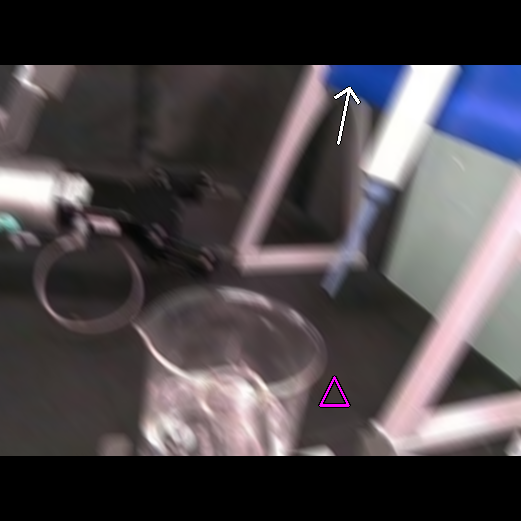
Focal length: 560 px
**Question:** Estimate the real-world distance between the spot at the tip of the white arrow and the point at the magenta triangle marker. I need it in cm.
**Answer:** 26.8 centimetres

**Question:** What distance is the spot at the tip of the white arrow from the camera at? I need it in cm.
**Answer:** 51.4 centimetres

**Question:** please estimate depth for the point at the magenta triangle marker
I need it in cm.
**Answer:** 46.9 centimetres

